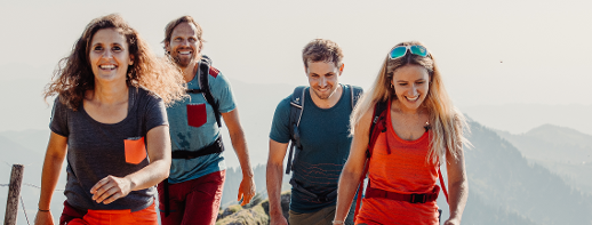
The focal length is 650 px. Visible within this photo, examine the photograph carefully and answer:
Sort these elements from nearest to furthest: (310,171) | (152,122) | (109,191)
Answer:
(109,191) < (152,122) < (310,171)

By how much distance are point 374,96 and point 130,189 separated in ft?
4.98

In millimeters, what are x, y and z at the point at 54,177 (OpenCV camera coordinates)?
(-1257, 339, 3328)

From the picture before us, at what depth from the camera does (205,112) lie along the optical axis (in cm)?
466

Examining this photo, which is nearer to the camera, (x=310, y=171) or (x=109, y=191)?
(x=109, y=191)

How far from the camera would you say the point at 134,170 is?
3.12m

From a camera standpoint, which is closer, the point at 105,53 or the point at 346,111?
the point at 105,53

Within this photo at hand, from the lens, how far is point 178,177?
4.68 metres

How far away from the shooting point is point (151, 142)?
315cm

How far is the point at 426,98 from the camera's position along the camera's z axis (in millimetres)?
3684

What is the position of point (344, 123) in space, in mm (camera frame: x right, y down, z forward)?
(333, 81, 4487)

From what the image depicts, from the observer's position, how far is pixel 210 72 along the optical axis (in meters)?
4.79

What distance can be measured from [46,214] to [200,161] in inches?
57.3

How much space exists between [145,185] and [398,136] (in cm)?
140

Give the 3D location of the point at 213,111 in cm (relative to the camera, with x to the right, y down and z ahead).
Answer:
(-61, -1, 474)

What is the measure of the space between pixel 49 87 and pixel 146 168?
765 mm

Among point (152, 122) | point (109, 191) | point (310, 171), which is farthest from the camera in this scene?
point (310, 171)

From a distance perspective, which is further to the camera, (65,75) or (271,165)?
(271,165)

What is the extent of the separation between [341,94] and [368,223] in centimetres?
125

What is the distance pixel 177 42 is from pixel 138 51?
1.37 m

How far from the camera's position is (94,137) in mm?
3099

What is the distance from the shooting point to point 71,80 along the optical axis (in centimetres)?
321

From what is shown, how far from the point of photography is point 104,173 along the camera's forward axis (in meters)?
3.09
